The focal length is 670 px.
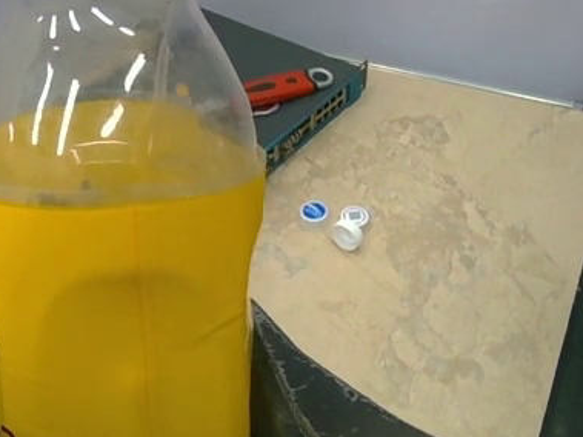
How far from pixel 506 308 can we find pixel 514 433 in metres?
0.123

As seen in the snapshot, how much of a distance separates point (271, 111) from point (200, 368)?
27.95 inches

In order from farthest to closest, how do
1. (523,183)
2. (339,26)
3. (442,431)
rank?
1. (339,26)
2. (523,183)
3. (442,431)

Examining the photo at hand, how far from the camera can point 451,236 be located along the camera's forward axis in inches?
28.33

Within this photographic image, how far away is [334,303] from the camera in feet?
2.168

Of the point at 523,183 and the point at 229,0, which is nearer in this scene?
the point at 523,183

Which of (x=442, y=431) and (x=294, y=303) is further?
(x=294, y=303)

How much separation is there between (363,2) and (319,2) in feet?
0.217

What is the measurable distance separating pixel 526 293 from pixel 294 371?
1.998ft

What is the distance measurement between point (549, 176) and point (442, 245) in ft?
0.525

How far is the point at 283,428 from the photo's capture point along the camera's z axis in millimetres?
79

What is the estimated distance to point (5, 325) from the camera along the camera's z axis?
89 millimetres

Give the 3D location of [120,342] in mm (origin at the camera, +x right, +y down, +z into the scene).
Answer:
(-23, 17, 88)

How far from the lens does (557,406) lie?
59.4 centimetres

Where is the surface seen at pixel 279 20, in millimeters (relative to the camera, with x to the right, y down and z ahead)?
(-22, -299, 1007)

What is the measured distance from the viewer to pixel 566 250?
0.708 m

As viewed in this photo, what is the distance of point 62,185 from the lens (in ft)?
0.269

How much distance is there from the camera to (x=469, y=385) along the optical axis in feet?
1.984

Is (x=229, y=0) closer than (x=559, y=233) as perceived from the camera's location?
No

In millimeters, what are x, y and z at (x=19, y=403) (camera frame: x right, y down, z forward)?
(-35, 24, 81)

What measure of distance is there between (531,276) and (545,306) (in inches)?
1.40

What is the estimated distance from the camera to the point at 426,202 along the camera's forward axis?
0.752 m

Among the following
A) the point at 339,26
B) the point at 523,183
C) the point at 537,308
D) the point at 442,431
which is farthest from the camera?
the point at 339,26
